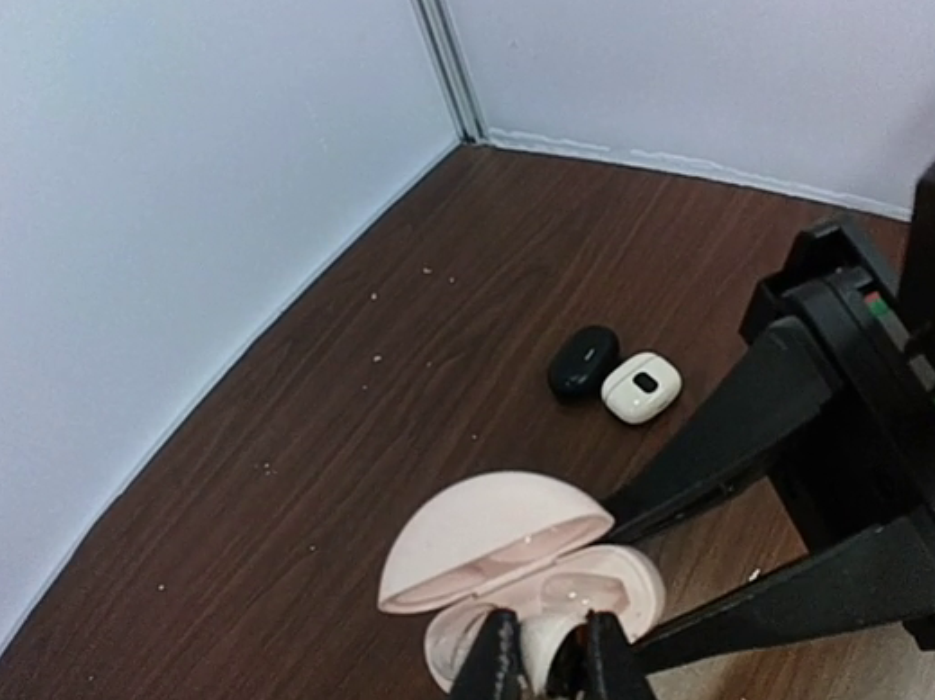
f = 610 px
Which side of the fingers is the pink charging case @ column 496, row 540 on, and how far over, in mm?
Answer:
left 10
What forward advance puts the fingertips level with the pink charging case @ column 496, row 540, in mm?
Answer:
12
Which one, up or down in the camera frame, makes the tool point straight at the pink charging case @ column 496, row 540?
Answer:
up
